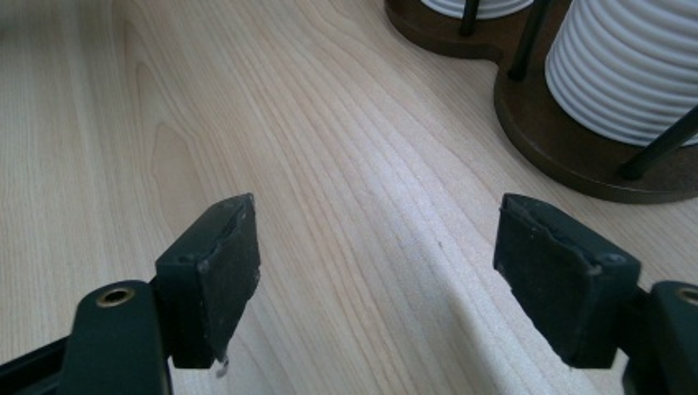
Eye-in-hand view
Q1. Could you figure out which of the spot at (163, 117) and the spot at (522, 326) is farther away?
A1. The spot at (163, 117)

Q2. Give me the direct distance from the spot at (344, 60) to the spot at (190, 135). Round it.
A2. 10 cm

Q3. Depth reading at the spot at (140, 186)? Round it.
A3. 19 cm

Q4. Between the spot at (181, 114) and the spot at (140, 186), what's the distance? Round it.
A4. 5 cm

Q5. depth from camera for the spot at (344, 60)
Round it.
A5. 21 cm

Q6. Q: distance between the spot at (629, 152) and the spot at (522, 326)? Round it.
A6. 8 cm

